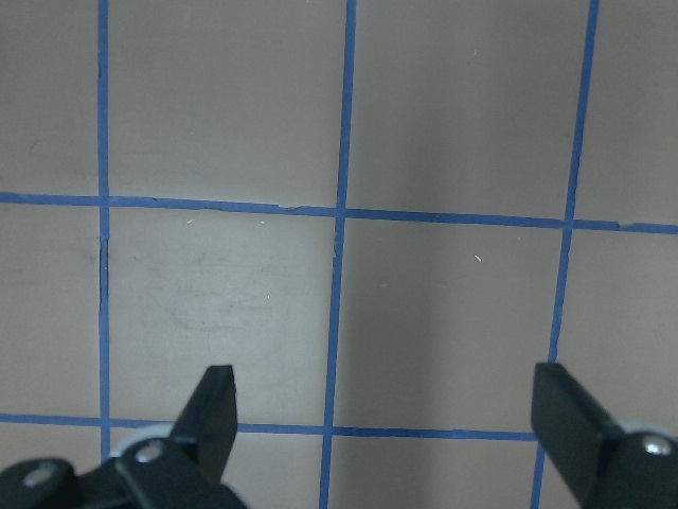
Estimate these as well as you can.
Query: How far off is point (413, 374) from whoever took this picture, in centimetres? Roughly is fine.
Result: 54 cm or so.
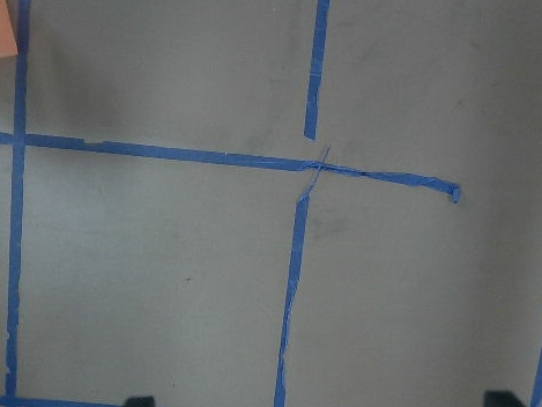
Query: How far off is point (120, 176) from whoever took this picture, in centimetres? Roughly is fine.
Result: 46 cm or so.
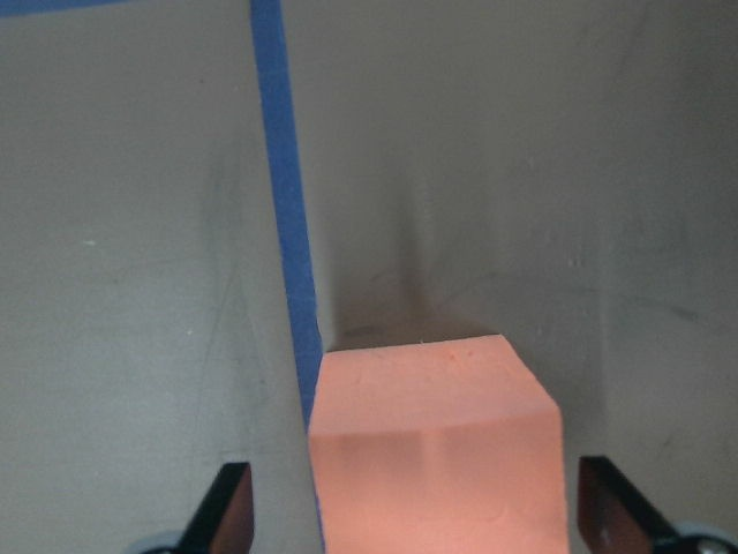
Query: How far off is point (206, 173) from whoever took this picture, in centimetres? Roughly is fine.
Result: 17 cm or so.
